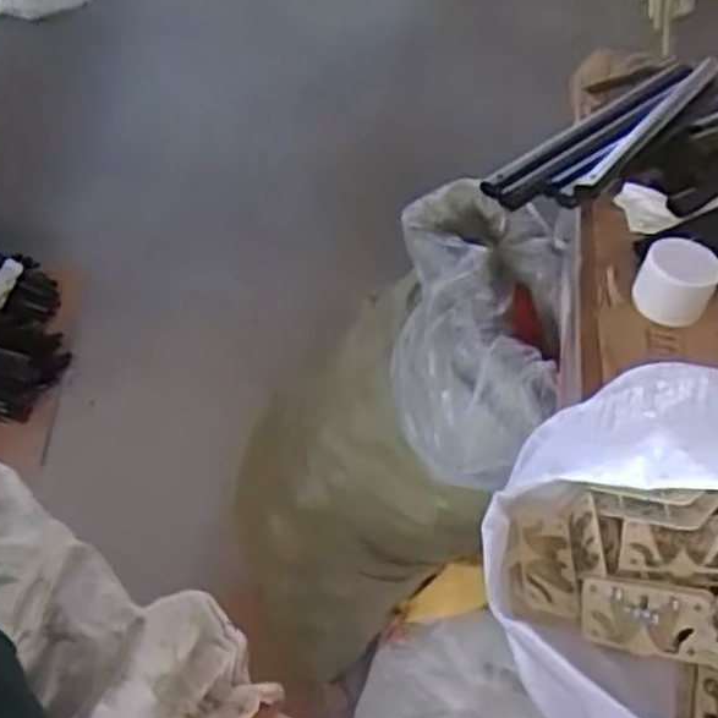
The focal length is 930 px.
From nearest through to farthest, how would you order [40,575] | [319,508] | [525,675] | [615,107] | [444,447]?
[40,575]
[525,675]
[615,107]
[444,447]
[319,508]

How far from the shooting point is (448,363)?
1.191 metres

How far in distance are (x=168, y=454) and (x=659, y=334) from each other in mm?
1682

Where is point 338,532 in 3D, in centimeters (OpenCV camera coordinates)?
(-3.1, 25.8, 137.3)

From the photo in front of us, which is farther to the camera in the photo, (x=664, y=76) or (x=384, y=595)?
(x=384, y=595)

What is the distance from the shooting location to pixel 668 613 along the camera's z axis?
565 millimetres

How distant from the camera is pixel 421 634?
156.3 centimetres

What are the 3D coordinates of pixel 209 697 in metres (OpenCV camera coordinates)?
(-0.065, 0.149, 0.403)

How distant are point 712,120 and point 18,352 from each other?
1545 millimetres

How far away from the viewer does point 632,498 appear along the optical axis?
2.046 feet

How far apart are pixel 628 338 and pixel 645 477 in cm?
27.8

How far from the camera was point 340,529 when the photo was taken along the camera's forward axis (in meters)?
1.371

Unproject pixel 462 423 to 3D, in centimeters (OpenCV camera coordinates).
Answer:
(13.5, 8.4, 120.3)

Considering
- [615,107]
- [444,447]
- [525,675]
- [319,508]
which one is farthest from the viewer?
[319,508]

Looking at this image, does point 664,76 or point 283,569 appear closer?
point 664,76

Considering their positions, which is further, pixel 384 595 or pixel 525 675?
pixel 384 595

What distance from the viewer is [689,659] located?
55.6 centimetres

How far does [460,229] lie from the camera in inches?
55.32

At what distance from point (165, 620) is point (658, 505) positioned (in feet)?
1.119

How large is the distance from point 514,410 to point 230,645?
773 millimetres

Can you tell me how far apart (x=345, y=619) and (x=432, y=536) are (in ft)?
0.709

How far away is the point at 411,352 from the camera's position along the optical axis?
123.3cm

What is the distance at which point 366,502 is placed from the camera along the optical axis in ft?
4.315
